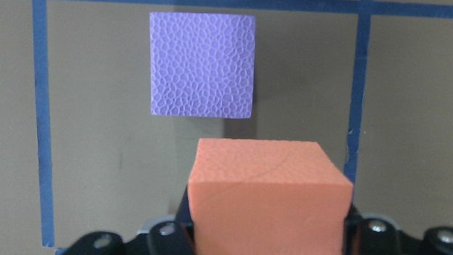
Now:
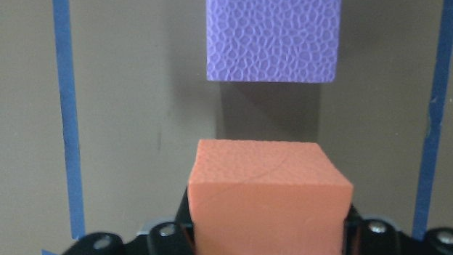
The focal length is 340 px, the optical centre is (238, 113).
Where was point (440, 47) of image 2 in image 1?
[354, 88]
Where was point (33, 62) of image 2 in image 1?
[15, 92]
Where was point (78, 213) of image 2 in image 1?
[47, 224]
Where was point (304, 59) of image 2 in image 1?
[227, 100]
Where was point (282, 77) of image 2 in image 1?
[209, 113]
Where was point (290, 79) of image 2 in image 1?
[216, 115]
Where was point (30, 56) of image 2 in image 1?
[13, 87]
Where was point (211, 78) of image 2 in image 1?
[154, 112]
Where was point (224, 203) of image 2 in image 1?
moved
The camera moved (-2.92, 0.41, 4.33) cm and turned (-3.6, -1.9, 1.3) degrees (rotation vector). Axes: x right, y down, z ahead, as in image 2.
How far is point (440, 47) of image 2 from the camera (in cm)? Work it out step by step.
Match in image 1: (354, 88)
Lens distortion: small
Without the rotation = (354, 88) rotated by (3.6, 1.9, -1.3) degrees = (367, 63)
Shift in x = 367 - 440 = -73 px
Pixels from centre = 367 - 238 = 129 px
Depth = (focal length × move right - pixels from centre × move ahead) / shift = (340 × (-2.92) - 129 × 4.33) / (-73) = (-992.8 - 558.57) / (-73) = -1551.37 / (-73) = 21.3 cm
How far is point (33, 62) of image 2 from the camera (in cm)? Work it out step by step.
Match in image 1: (15, 92)
Lens distortion: small
Without the rotation = (15, 92) rotated by (3.6, 1.9, -1.3) degrees = (29, 76)
Shift in y = 76 - 62 = 14 px
Pixels from centre = 76 - 113 = -37 px
Depth = (focal length × move down - pixels from centre × move ahead) / shift = (340 × 0.41 - (-37) × 4.33) / 14 = (139.4 - (-160.21)) / 14 = 299.61 / 14 = 21.4 cm
